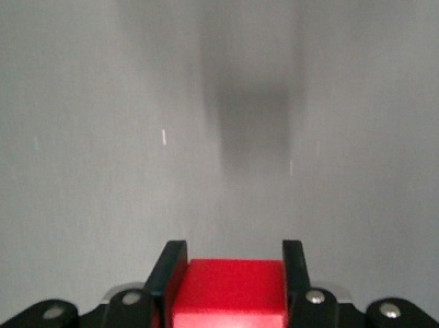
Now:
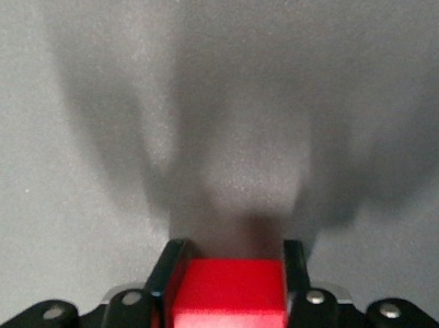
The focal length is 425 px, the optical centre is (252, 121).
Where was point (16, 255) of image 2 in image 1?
out of view
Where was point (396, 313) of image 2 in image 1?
on the gripper
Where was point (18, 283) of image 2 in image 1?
out of view
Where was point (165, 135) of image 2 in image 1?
out of view
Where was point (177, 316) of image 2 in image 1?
moved
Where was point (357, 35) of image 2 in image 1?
hidden
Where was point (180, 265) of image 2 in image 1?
on the gripper
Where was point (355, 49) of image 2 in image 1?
hidden
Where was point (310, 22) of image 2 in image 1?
hidden
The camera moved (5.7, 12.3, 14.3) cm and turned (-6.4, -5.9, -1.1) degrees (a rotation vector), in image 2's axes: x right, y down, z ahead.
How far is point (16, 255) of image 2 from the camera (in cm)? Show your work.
Match in image 1: out of view, so can't triangulate
Depth by eye ≈ 15.7 cm
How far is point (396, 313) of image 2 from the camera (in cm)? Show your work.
Match in image 1: it moves with the camera, so can't triangulate
Depth by eye ≈ 10.6 cm
